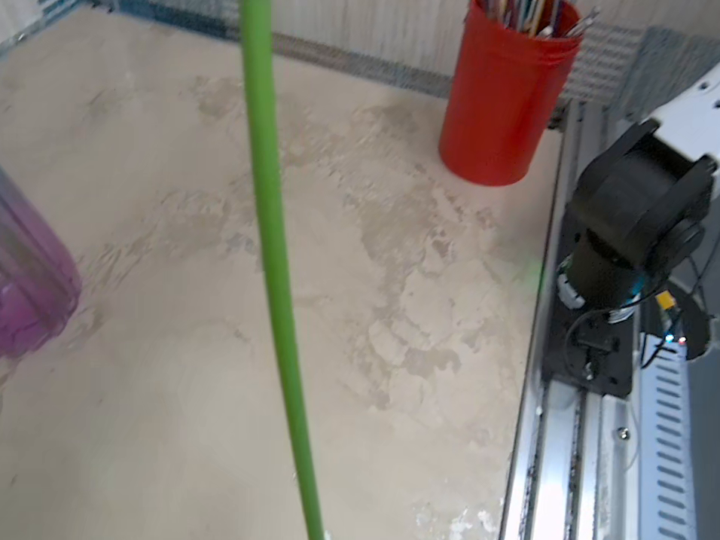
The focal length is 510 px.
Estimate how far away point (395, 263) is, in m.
0.487
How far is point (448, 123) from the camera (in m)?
0.555
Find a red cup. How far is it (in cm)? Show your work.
Location: (512, 70)
Edge pixels: (462, 177), (521, 33)
Apparent span = √((521 − 462)² + (177 − 33)²) = 156 px
Actual span ≈ 14.8 cm
Distance from the camera = focal length × actual span / apparent span = 510 × 14.8 / 156 = 48.4 cm
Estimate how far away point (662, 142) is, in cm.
35.3
